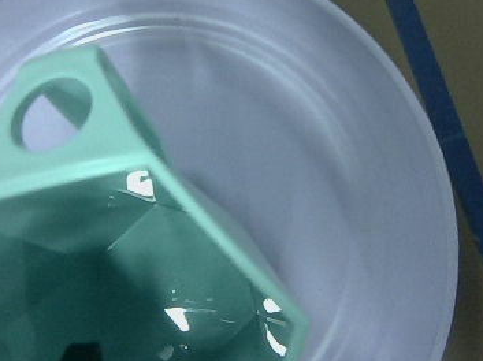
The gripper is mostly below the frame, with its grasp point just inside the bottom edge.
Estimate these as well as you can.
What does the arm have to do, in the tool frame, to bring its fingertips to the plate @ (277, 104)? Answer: Left 0.1 centimetres; up 5.8 centimetres; forward 7.0 centimetres
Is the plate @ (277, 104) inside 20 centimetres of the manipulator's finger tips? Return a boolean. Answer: True
